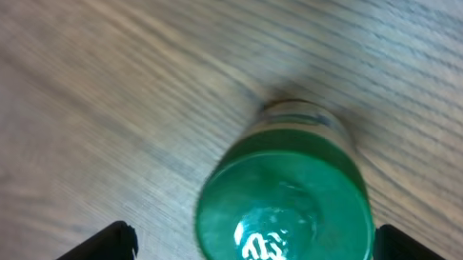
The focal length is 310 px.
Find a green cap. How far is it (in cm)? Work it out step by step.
Location: (286, 226)
Edges: (196, 214), (370, 214)
Size in the image = 370 - 196 = 174 px
Physical size ≈ 5.9 cm
Distance from the camera = focal length × physical size / size in the image = 310 × 5.9 / 174 = 10.5 cm
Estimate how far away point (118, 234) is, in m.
0.08
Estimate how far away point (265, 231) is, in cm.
10.3
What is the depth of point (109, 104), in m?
0.20
